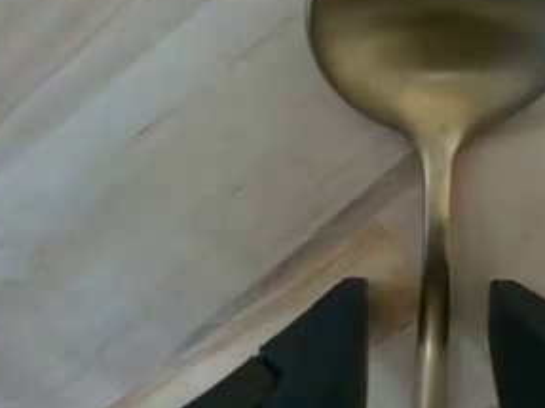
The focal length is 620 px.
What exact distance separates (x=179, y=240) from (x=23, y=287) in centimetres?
3.0

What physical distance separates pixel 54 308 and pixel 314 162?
54 mm

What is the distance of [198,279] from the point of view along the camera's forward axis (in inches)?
4.43

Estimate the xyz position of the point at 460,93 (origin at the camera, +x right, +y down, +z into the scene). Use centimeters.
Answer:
(2.9, -1.7, 9.1)

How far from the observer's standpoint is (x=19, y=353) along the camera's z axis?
0.122 m

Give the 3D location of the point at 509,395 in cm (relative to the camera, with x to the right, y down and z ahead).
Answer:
(3.5, 2.9, 8.7)

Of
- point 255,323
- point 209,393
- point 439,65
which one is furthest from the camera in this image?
point 255,323

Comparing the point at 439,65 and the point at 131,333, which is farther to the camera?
the point at 131,333

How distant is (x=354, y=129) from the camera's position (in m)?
0.101

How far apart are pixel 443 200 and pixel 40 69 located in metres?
0.069

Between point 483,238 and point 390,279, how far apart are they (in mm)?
18

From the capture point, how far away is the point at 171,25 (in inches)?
3.97

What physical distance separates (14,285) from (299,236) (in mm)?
52

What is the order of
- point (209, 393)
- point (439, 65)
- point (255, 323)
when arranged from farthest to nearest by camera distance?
point (255, 323), point (439, 65), point (209, 393)

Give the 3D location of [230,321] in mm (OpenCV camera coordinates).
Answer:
(-7, 21, 114)

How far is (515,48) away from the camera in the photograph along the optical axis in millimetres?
86

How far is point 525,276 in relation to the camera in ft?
0.340

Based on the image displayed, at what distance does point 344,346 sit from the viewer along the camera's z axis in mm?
77

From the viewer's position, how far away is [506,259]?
10.3 cm

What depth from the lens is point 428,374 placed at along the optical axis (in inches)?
4.22

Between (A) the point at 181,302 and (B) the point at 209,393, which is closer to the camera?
(B) the point at 209,393

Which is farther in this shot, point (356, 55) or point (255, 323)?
point (255, 323)

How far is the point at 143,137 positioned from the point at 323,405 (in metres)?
0.060
